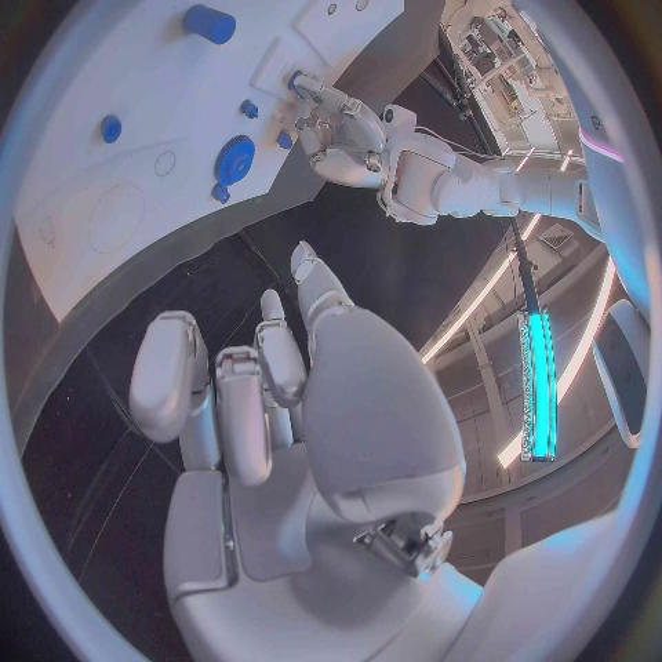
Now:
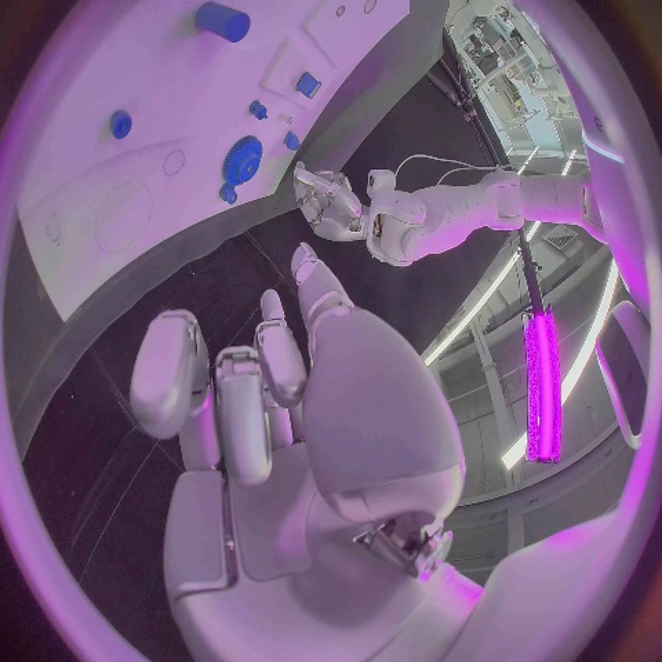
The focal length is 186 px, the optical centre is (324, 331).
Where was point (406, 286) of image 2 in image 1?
[401, 285]
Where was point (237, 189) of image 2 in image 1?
[230, 189]
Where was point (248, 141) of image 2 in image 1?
[240, 140]
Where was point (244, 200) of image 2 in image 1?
[237, 199]
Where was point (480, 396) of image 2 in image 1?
[476, 395]
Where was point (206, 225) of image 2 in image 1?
[198, 225]
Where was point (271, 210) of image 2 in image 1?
[264, 209]
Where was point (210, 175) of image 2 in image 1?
[202, 175]
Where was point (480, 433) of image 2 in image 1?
[476, 432]
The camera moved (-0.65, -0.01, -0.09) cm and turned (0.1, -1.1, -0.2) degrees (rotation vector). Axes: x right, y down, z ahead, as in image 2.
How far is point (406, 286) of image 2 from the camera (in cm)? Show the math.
In image 1: (401, 285)
Lens distortion: too large to triangulate
Estimated depth ≈ 111.0 cm
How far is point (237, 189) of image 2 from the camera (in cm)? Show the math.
In image 1: (230, 189)
Lens distortion: too large to triangulate
Estimated depth ≈ 24.8 cm
